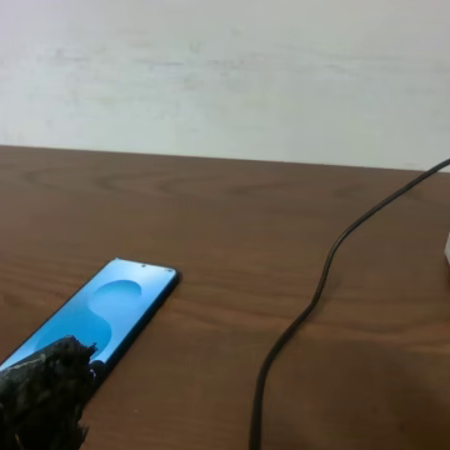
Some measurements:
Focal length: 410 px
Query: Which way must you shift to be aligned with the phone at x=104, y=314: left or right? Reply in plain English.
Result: Measured against the claw, the phone at x=104, y=314 lies left.
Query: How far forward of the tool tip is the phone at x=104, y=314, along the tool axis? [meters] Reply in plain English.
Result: The approach-axis offset between the TCP and the phone at x=104, y=314 is 0.192 meters.
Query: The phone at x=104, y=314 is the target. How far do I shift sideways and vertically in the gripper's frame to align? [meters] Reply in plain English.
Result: The in-plane displacement from the gripper axis to the phone at x=104, y=314 amounts to 0.143 meters left and 0.130 meters down.
